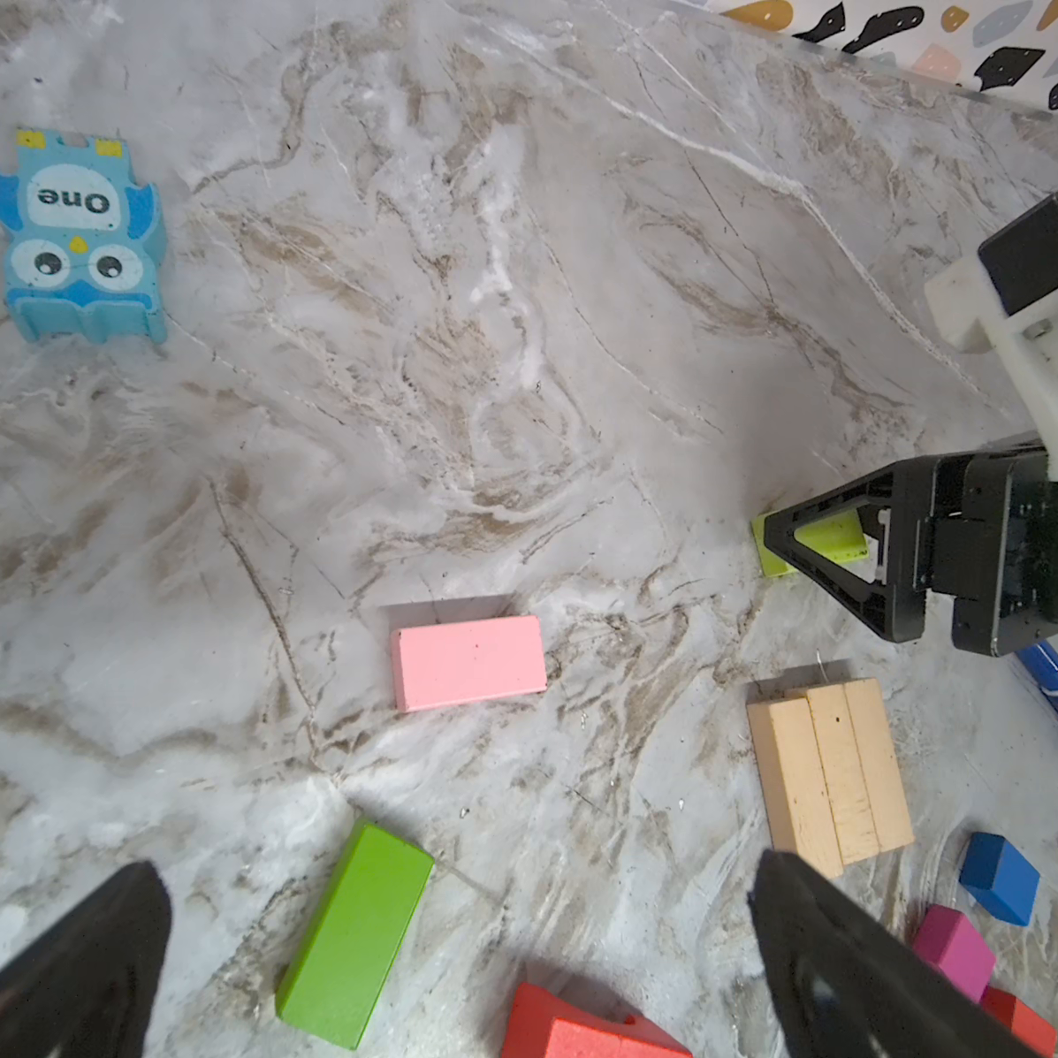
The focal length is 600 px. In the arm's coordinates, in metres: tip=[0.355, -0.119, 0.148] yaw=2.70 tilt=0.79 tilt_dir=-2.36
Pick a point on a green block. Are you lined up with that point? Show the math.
Green block: at (335, 978)
Where the gripper would land if it went straight down: (334, 805)
Offset right in the picture ≈ 0.002 m
Offset up in the picture ≈ -0.048 m
Picture right, in the arm's axes = (cos(yaw), sin(yaw)) = (cos(2.70), sin(2.70)) = (-0.904, 0.427)
Picture up, in the arm's axes = (-sin(yaw), cos(yaw)) = (-0.427, -0.904)
Move = offset right × picture right + offset up × picture up = 0.002 × (-0.904, 0.427) + (-0.048) × (-0.427, -0.904) = (0.019, 0.044) m
Target = tip + move = (0.355, -0.119) + (0.019, 0.044) = (0.374, -0.075) m
Length of the move = √(0.019² + 0.044²) = 0.048 m
Lined up (within 0.02 m)? 0.048 ≥ 0.02, so no
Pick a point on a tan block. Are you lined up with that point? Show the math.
Tan block: at (783, 731)
Where the gripper would land if it went straight down: (334, 805)
Offset right in the picture ≈ 0.204 m
Offset up in the picture ≈ 0.025 m
Picture right, in the arm's axes = (cos(yaw), sin(yaw)) = (cos(2.70), sin(2.70)) = (-0.904, 0.427)
Picture up, in the arm's axes = (-sin(yaw), cos(yaw)) = (-0.427, -0.904)
Move = offset right × picture right + offset up × picture up = 0.204 × (-0.904, 0.427) + 0.025 × (-0.427, -0.904) = (-0.195, 0.065) m
Target = tip + move = (0.355, -0.119) + (-0.195, 0.065) = (0.160, -0.054) m
Length of the move = √((-0.195)² + 0.065²) = 0.206 m
Lined up (within 0.02 m)? 0.206 ≥ 0.02, so no
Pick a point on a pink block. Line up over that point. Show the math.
Pink block: at (459, 660)
Where the gripper would land if it went straight down: (334, 805)
Offset right in the picture ≈ 0.044 m
Offset up in the picture ≈ 0.050 m
Picture right, in the arm's axes = (cos(yaw), sin(yaw)) = (cos(2.70), sin(2.70)) = (-0.904, 0.427)
Picture up, in the arm's axes = (-sin(yaw), cos(yaw)) = (-0.427, -0.904)
Move = offset right × picture right + offset up × picture up = 0.044 × (-0.904, 0.427) + 0.050 × (-0.427, -0.904) = (-0.061, -0.026) m
Target = tip + move = (0.355, -0.119) + (-0.061, -0.026) = (0.294, -0.145) m
Length of the move = √((-0.061)² + (-0.026)²) = 0.066 m
Lined up already (within 0.02 m)? 0.066 ≥ 0.02, so no
